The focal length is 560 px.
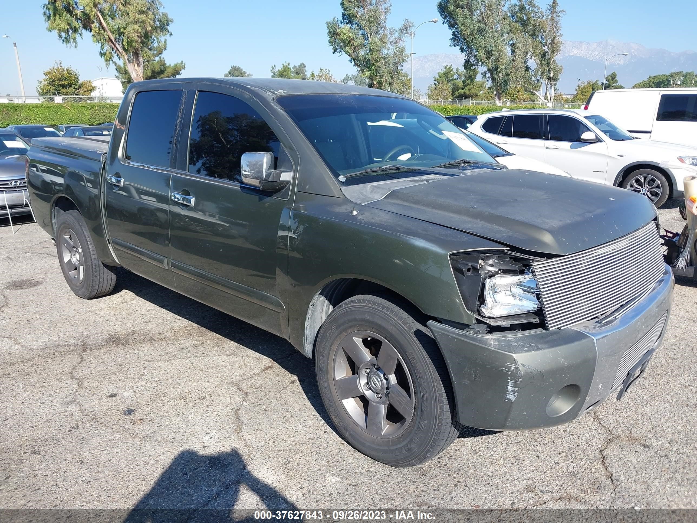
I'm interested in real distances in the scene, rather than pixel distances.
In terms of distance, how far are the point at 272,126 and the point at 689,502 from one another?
284 cm

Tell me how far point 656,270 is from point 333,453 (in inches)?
81.6

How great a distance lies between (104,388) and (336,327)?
1835 mm

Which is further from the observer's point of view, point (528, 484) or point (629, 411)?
point (629, 411)

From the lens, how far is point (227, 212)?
11.1 feet

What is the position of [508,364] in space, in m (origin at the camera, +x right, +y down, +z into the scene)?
(0.64, 0.41, 2.24)

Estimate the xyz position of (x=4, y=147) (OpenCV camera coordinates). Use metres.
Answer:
(-6.79, -2.25, 11.00)

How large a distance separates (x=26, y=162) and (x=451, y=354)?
5394 mm

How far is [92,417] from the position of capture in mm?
3348

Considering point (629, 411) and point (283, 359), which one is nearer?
point (629, 411)

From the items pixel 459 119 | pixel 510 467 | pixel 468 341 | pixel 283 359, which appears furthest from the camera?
pixel 459 119

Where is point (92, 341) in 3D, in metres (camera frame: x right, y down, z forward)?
(-2.06, 0.64, 4.48)

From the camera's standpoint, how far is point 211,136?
145 inches

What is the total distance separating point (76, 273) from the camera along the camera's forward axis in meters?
5.45

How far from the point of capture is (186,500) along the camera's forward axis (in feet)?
8.54

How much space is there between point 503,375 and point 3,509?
2.33 meters

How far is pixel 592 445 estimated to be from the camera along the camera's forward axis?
9.73ft

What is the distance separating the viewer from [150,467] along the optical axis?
9.37 ft

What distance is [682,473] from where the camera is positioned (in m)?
2.70

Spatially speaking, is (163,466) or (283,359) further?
(283,359)

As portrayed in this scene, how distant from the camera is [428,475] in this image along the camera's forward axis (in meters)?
2.77

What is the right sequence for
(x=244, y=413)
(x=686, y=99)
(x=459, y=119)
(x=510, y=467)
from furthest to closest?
(x=459, y=119) > (x=686, y=99) > (x=244, y=413) > (x=510, y=467)

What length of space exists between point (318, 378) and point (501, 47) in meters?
54.5
